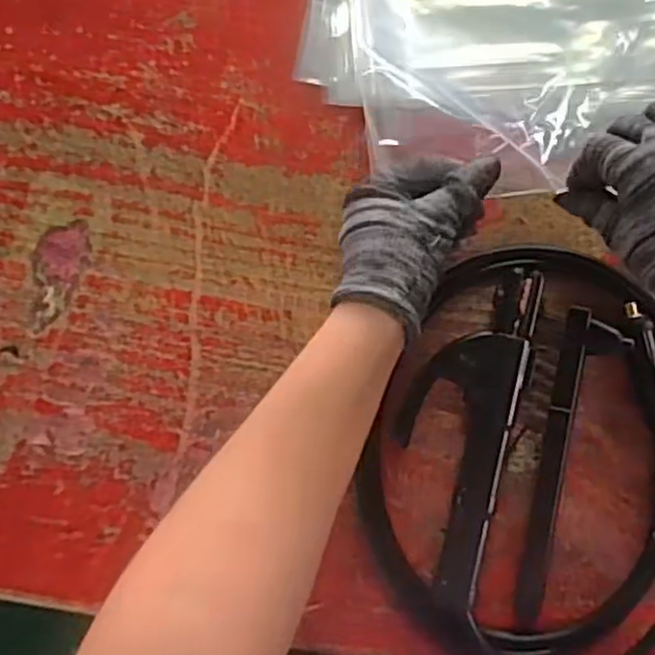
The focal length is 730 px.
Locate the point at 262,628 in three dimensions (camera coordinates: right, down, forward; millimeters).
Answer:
(-24, 127, 353)

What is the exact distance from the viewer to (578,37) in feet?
1.529

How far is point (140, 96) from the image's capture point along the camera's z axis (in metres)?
0.518

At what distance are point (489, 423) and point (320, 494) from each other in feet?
0.399

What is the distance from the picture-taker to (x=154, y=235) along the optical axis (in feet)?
1.671

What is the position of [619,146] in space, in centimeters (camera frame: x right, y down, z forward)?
(15.5, -9.7, 35.4)

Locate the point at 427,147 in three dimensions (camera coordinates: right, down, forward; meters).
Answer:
(0.065, -0.118, 0.447)

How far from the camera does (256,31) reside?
50.8 cm

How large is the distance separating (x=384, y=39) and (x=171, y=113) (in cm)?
15.8

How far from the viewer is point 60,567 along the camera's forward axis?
0.503 meters

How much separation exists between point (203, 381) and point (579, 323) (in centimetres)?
24.3

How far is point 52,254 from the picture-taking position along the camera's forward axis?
0.519 metres

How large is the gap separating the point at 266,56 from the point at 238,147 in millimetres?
70

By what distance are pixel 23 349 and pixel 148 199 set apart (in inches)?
4.83

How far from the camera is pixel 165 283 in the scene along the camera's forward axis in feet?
1.659

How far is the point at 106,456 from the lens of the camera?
500 mm

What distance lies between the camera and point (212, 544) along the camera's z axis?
0.350m

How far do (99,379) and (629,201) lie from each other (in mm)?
349
